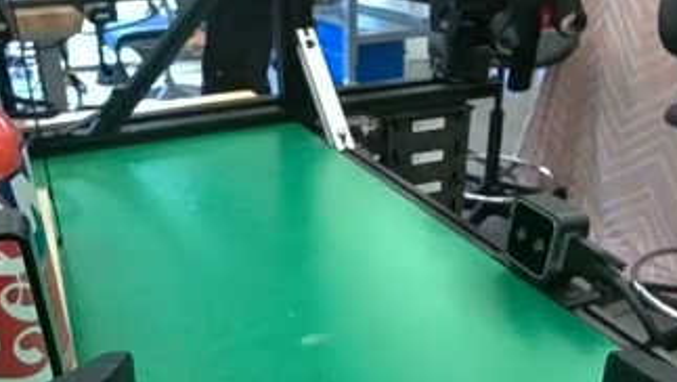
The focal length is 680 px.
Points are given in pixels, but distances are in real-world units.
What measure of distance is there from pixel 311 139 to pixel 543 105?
2377 millimetres

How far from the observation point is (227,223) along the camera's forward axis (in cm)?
56.7

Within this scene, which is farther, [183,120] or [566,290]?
[183,120]

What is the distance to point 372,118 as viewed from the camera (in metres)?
0.918

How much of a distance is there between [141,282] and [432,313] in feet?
0.673

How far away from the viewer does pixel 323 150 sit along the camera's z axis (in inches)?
29.38

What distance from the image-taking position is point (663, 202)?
2.332m

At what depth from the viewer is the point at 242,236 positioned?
0.545 meters

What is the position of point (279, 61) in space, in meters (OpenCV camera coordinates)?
(-0.072, -0.152, 0.833)

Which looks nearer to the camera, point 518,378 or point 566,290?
point 518,378

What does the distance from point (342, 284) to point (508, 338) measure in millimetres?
120

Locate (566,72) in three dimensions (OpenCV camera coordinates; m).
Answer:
(0.894, -0.459, 2.776)

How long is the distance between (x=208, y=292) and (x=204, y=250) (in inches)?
2.60

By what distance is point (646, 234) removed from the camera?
95.08 inches

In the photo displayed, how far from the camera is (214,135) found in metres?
0.802

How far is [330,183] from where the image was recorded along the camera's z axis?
2.151 feet

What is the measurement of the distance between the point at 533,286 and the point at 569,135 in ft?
8.215

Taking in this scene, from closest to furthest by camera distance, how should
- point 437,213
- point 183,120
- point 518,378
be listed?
point 518,378, point 437,213, point 183,120

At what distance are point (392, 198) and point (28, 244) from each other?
1.693 ft

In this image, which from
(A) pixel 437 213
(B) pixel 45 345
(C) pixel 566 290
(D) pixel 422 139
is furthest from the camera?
(D) pixel 422 139

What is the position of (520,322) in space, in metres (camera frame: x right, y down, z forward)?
(0.113, 0.082, 0.423)

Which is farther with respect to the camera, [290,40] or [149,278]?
[290,40]

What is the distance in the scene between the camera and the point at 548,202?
18.00 inches
